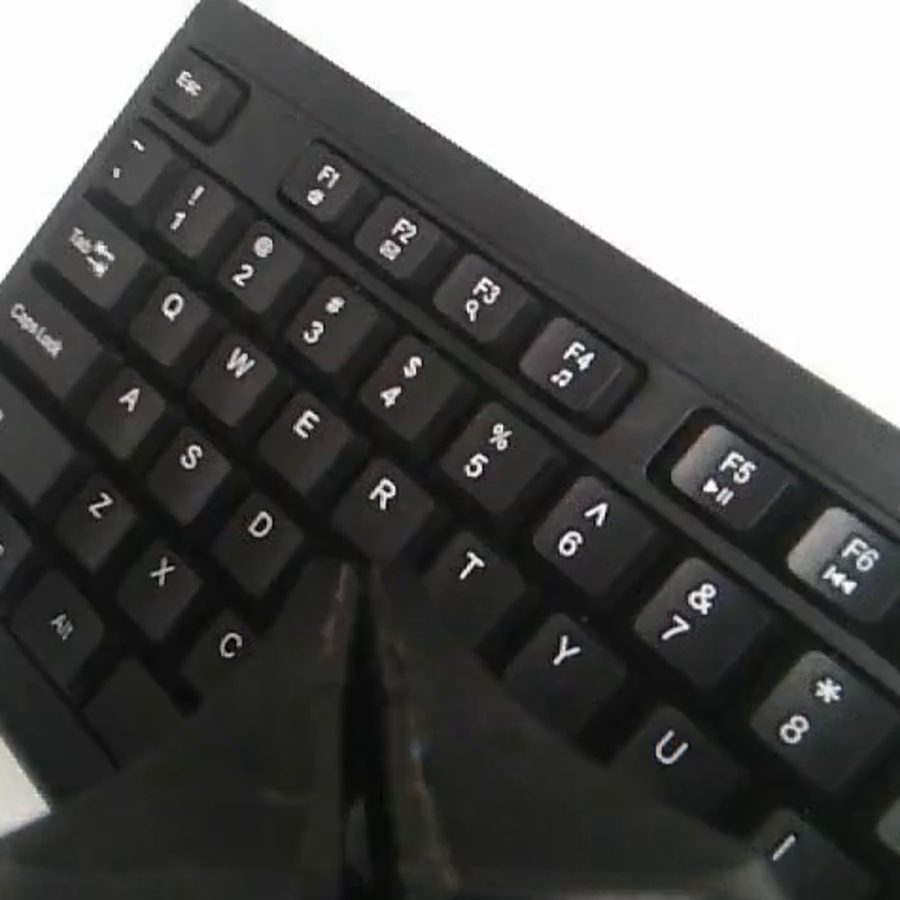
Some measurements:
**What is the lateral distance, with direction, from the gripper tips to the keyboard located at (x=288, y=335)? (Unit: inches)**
Left: 0.5 inches.

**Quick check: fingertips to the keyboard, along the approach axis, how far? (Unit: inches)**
2.5 inches.

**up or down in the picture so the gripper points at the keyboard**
Up.

